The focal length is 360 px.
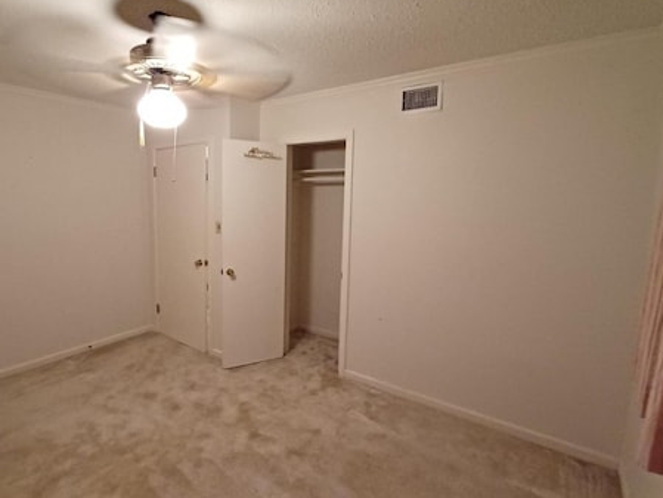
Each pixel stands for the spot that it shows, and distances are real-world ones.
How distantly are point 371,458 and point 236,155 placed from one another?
7.94 feet

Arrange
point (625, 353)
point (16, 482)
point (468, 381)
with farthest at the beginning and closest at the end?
point (468, 381), point (625, 353), point (16, 482)

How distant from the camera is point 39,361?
2940mm

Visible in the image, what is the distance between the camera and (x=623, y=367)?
229 cm

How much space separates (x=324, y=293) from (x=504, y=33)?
288 cm

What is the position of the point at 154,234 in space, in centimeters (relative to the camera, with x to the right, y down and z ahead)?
(-198, -16, 380)

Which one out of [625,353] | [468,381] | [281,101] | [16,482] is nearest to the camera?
[16,482]

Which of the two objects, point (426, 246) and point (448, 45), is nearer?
point (448, 45)

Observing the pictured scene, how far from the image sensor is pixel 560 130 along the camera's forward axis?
232 centimetres

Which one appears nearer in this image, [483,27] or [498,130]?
[483,27]

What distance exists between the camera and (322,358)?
357 cm

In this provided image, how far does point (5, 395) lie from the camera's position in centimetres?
248

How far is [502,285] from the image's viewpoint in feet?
8.39

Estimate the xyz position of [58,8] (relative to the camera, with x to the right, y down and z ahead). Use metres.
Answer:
(-1.28, -1.12, 1.52)

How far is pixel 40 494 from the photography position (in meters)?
1.69

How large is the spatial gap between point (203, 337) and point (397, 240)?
2114mm

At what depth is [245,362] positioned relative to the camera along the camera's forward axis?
329 centimetres

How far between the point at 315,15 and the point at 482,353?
2325mm

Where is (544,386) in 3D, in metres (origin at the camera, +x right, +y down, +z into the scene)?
(1.30, 0.86, 2.49)

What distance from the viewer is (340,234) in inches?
158

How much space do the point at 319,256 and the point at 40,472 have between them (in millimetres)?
2998

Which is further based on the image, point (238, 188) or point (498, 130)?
point (238, 188)

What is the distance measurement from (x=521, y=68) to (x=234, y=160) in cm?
210
